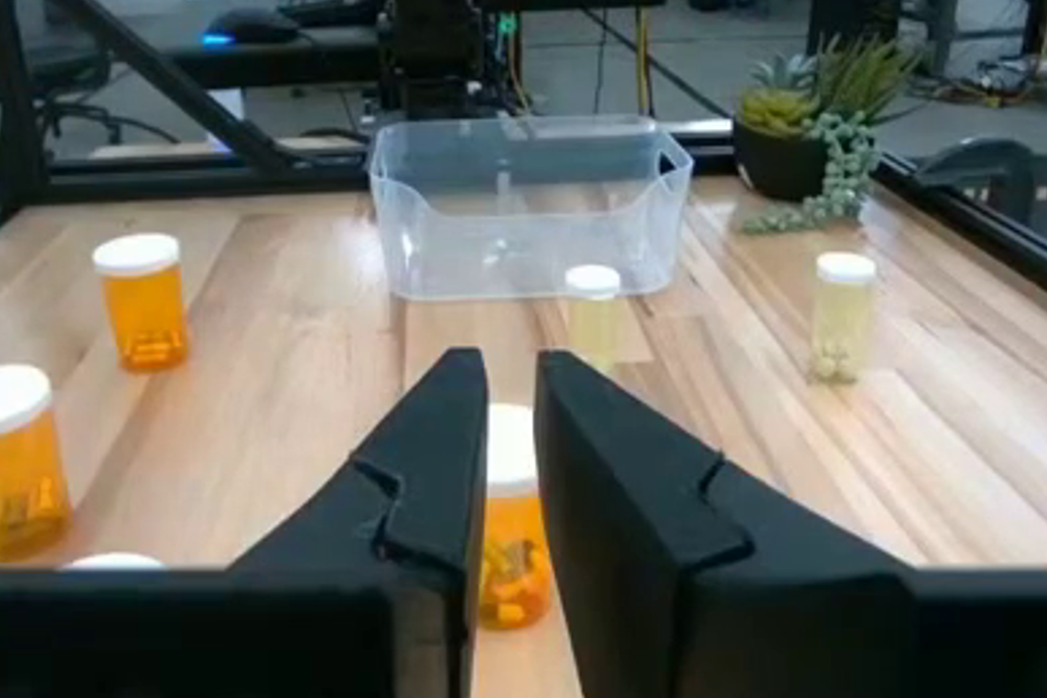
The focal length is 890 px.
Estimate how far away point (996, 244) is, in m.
0.576
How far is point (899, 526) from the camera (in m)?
0.341
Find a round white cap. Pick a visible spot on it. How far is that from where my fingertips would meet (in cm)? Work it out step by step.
Where the fingertips would meet: pixel (520, 386), depth ~ 10.9 cm
Round white cap: pixel (136, 255), depth ~ 46.8 cm
Ahead = object depth - fingertip depth = 46.8 - 10.9 = 35.9 cm
Right of the fingertips ~ -16.9 cm
Down from the fingertips ~ -0.8 cm
Distance = sqrt(ahead**2 + right**2 + down**2) = sqrt(35.9**2 + (-16.9)**2 + (-0.8)**2) = 39.7 cm
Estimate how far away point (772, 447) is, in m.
0.393
